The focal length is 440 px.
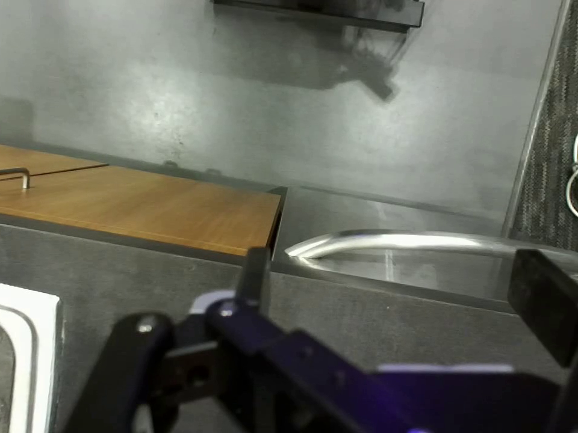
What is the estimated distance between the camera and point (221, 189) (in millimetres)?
1111

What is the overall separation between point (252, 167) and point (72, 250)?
0.928 metres

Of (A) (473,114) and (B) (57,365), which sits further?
(A) (473,114)

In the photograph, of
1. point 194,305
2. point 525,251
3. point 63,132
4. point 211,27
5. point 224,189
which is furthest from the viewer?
point 63,132

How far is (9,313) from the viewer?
1.467 feet

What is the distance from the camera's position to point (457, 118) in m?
1.280

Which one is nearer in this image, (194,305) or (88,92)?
(194,305)

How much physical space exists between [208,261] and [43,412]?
23.3 centimetres

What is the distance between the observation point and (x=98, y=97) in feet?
4.358

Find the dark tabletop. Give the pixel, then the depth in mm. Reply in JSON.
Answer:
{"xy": [370, 328], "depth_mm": 438}

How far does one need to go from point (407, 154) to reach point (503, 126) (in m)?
0.288

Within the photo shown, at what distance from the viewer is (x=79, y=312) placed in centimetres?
44.8

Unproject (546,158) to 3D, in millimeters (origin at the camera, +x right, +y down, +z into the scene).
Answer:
(753, -170, 1257)

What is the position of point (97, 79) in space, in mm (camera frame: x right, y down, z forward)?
(-556, -400, 1320)

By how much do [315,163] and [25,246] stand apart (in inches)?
38.29

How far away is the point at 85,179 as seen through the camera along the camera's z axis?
3.055 feet

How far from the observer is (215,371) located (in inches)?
4.52

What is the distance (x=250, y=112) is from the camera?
1.311 meters
